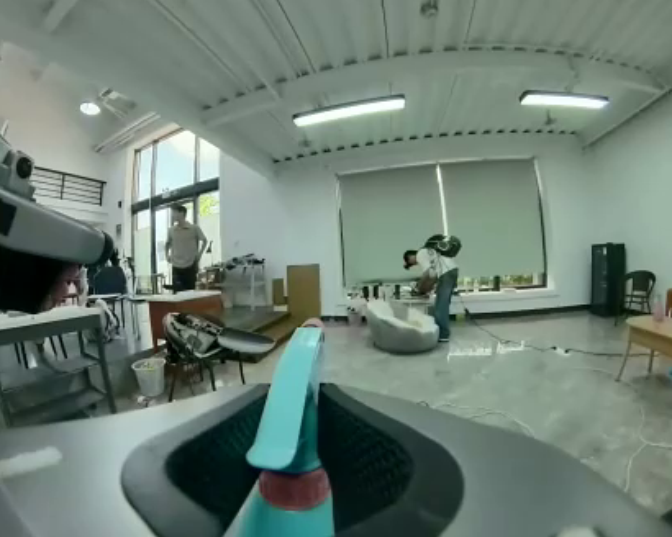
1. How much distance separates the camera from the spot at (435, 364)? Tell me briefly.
The depth of the spot at (435, 364) is 2.340 m.
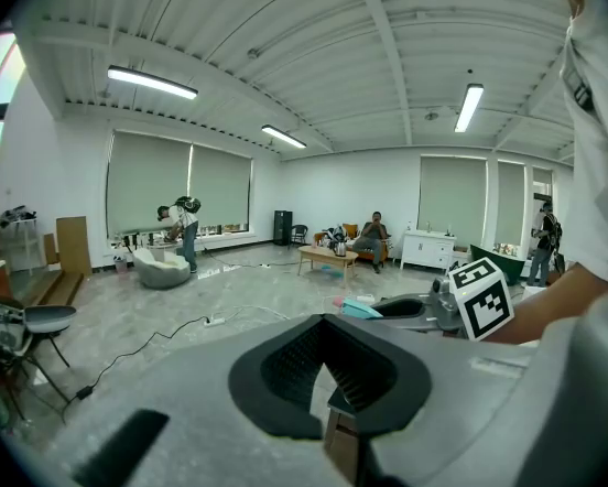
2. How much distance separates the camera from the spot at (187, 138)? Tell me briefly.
The depth of the spot at (187, 138) is 2.991 m.
